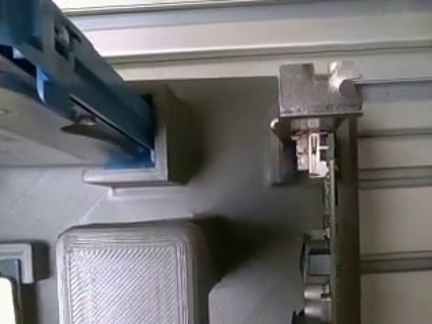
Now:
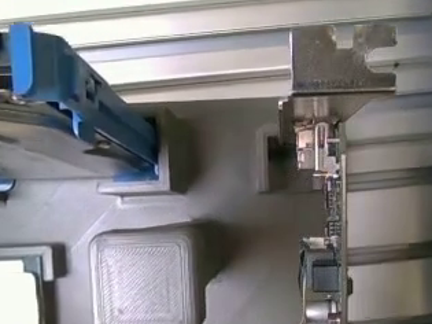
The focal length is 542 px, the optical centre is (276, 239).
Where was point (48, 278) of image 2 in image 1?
[27, 280]
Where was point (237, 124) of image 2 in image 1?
[249, 108]
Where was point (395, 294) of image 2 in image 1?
[424, 308]
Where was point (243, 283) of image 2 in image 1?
[251, 290]
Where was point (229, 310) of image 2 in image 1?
[234, 322]
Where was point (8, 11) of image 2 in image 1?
out of view
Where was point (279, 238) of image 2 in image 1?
[293, 240]
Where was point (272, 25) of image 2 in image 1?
out of view
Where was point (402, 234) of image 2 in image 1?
out of view
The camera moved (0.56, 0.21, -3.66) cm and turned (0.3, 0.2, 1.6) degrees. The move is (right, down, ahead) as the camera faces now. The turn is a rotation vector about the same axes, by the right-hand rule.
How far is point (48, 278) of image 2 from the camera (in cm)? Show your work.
Same point in image 1: (27, 280)
Lens distortion: small
Corrected for the turn = (27, 280) rotated by (-0.3, -0.2, -1.6) degrees = (26, 290)
Shift in x = 26 − 48 = -22 px
Pixels from centre = 26 − 276 = -250 px
Depth = (focal length × move right − pixels from centre × move ahead) / shift = (542 × 0.56 − (-250) × (-3.66)) / (-22) = (303.52 − 915) / (-22) = -611.48 / (-22) = 27.8 cm
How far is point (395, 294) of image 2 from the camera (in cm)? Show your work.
Same point in image 1: (424, 308)
Lens distortion: small
Corrected for the turn = (424, 308) rotated by (-0.3, -0.2, -1.6) degrees = (424, 307)
Shift in x = 424 − 395 = 29 px
Pixels from centre = 424 − 276 = 148 px
Depth = (focal length × move right − pixels from centre × move ahead) / shift = (542 × 0.56 − 148 × (-3.66)) / 29 = (303.52 − (-541.68)) / 29 = 845.2 / 29 = 29.1 cm
